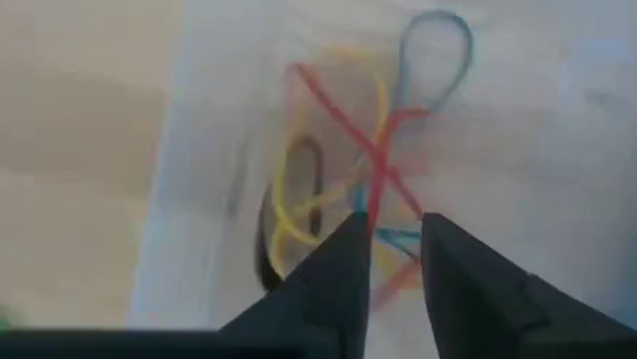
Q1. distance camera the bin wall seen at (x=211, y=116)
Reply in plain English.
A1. The z-distance from the camera to the bin wall seen at (x=211, y=116) is 189 mm.

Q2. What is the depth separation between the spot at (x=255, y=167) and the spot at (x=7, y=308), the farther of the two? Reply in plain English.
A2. With the spot at (x=255, y=167) set to zero depth, the spot at (x=7, y=308) sits at 31 mm.

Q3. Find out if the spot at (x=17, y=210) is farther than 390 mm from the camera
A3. No

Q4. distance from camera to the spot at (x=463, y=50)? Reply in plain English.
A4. The distance between the camera and the spot at (x=463, y=50) comes out to 171 mm.

